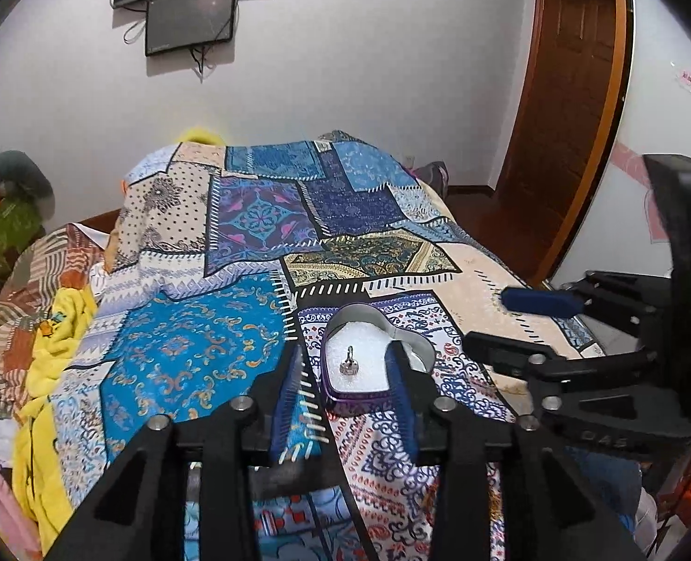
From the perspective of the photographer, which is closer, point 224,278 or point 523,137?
point 224,278

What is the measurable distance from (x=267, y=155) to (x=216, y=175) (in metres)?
0.205

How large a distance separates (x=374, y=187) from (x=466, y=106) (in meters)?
1.441

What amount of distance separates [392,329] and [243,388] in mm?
148

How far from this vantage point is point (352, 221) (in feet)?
1.856

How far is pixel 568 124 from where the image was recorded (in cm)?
118.0

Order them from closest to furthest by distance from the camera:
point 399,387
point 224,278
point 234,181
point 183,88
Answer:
point 399,387
point 224,278
point 234,181
point 183,88

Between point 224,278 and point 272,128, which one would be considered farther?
point 272,128

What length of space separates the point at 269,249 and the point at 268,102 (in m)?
1.074

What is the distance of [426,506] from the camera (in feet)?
0.506

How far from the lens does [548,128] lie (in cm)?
134.1

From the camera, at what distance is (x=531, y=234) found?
1692 mm

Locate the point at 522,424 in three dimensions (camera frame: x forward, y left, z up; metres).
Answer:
(0.066, -0.053, -0.043)

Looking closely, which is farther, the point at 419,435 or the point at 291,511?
the point at 291,511

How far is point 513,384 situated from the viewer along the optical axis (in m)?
0.250

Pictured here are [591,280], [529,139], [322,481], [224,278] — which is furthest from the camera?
[529,139]

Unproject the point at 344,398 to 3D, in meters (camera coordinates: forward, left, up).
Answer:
(0.199, 0.001, -0.087)

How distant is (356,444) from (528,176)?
211.2cm

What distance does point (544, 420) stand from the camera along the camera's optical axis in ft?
0.258

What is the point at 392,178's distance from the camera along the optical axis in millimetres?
702

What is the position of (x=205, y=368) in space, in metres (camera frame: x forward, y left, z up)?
(0.232, 0.128, -0.081)

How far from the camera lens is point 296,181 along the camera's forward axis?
2.137 feet

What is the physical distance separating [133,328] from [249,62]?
126.8 centimetres
